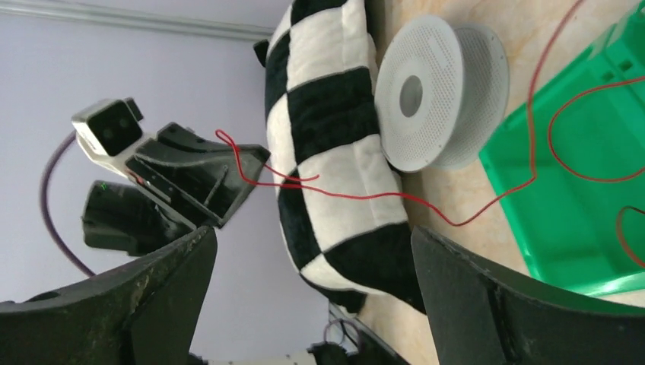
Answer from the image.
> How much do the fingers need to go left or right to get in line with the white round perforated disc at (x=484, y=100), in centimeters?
right 20.3
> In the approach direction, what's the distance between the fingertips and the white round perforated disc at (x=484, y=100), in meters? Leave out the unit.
0.256
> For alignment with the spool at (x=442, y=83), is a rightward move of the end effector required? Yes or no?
yes
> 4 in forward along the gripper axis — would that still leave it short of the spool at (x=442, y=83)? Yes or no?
yes
